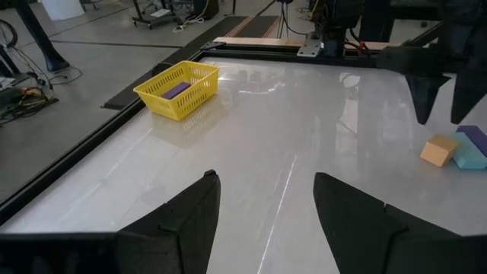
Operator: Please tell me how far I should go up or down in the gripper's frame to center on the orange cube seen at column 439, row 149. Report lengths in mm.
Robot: 70 millimetres down
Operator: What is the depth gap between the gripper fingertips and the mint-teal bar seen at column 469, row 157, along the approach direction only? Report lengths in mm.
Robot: 205 millimetres
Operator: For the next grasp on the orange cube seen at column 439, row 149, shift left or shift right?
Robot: right
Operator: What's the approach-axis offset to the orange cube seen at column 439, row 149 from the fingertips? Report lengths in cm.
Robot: 20.9 centimetres
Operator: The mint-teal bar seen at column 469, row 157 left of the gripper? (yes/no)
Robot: no
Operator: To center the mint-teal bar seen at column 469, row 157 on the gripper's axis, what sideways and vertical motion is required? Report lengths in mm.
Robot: 291 millimetres to the right, 79 millimetres down
